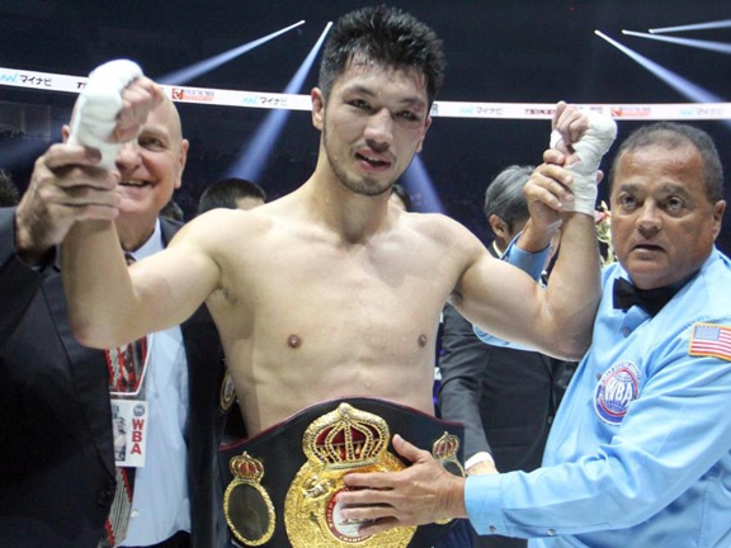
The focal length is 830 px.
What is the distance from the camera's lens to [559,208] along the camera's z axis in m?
1.60

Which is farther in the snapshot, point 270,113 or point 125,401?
point 270,113

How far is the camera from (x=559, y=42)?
34.5ft

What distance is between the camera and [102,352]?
1385mm

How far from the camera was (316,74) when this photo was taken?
10.0 meters

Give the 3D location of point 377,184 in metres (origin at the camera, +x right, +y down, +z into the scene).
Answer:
(0.02, -0.15, 1.43)

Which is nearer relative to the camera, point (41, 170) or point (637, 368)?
point (41, 170)

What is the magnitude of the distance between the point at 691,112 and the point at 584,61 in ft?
7.28

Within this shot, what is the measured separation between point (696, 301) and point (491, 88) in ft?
31.7

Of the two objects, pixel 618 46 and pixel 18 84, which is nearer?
pixel 18 84

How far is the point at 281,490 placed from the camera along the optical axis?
1.33 metres

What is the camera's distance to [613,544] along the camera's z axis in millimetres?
1485

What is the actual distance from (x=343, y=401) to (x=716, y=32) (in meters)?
10.4

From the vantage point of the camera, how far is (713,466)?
1452 mm

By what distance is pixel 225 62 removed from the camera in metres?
9.85

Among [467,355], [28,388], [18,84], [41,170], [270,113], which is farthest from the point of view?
[270,113]

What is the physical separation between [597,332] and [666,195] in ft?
0.96

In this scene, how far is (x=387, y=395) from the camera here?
142cm

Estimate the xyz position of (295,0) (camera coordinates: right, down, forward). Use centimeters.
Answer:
(-85, -329, 998)

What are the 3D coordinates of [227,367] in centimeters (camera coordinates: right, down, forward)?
(-24, 17, 147)

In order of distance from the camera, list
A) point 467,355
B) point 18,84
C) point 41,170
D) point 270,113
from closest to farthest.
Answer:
point 41,170, point 467,355, point 18,84, point 270,113

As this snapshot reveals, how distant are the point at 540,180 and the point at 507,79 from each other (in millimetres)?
9566

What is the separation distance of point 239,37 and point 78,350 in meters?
9.05
